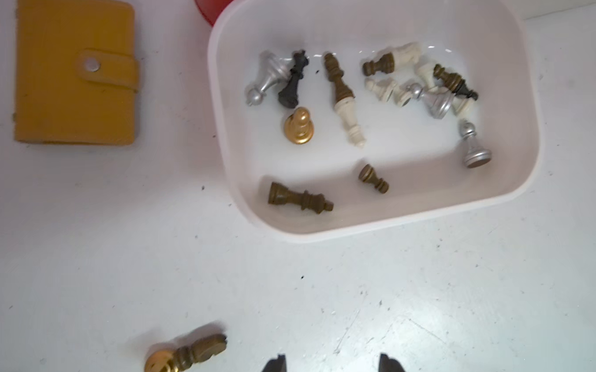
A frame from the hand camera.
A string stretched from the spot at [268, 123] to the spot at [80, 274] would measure 0.18 metres.
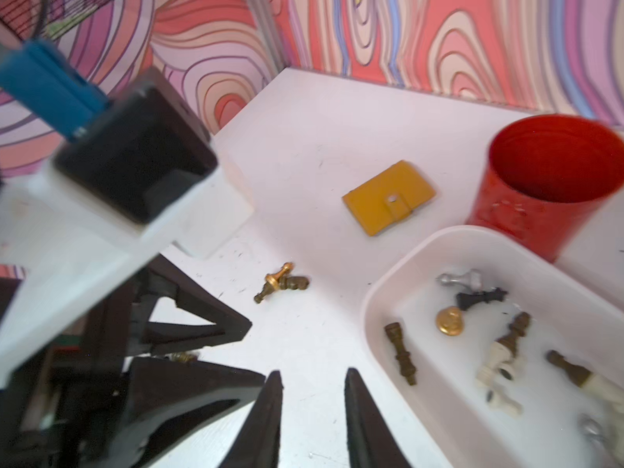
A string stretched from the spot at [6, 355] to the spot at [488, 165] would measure 0.30 metres.
